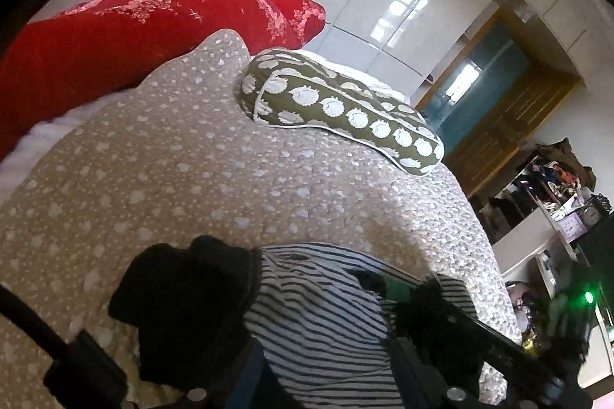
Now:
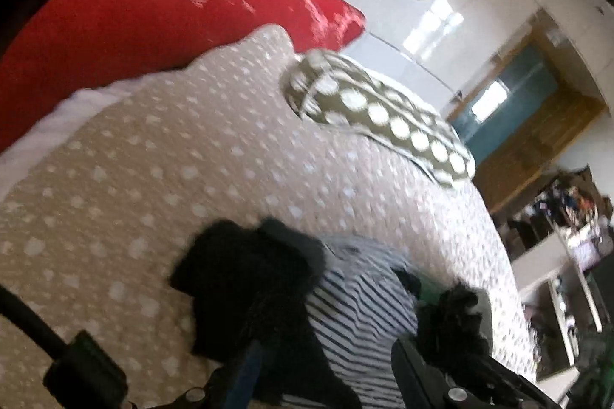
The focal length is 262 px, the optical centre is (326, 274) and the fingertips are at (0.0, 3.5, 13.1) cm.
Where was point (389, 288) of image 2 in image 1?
[340, 293]
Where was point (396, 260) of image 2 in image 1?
[352, 261]
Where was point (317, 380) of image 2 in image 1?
[265, 397]
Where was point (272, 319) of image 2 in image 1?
[214, 340]
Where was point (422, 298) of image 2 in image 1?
[388, 297]
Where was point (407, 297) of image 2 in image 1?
[368, 299]
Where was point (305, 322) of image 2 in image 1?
[248, 339]
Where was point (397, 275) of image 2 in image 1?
[354, 276]
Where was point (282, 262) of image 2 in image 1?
[213, 281]
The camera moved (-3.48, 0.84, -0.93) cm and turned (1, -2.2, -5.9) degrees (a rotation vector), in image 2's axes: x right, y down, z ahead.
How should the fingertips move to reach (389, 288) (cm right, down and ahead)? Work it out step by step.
Match in image 1: (340, 293)
Lens distortion: small
Corrected for the turn = (340, 293) rotated by (-1, 2.2, 5.9) degrees = (348, 300)
Parallax in x = 348 − 389 = -41 px
Pixels from centre = 348 − 326 = 22 px
Depth = (focal length × move right − pixels from centre × move ahead) ÷ parallax = (262 × (-3.48) − 22 × (-0.93)) ÷ (-41) = (-911.76 − (-20.46)) ÷ (-41) = -891.3 ÷ (-41) = 21.7 cm
Right of the camera = (x − centre x) × depth ÷ focal length = (389 − 326) × 21.7 ÷ 262 = 5.2 cm
Down from the camera = (y − centre y) × depth ÷ focal length = (288 − 274) × 21.7 ÷ 262 = 1.2 cm
From the fingertips = (right, down, depth) − fingertips = (5.2, 1.2, 21.7) − (0.0, 3.5, 13.1) = (5.2, -2.3, 8.6) cm
Between the fingers? no
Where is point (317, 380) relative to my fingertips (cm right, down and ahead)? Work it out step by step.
Match in image 1: (265, 397)
Lens distortion: too large to triangulate
Depth ≈ 15.8 cm
Right of the camera ≈ -0.6 cm
Down from the camera ≈ 6.8 cm
From the fingertips = (right, down, depth) − fingertips = (-0.6, 6.8, 15.8) − (0.0, 3.5, 13.1) = (-0.6, 3.3, 2.7) cm
Between the fingers? no
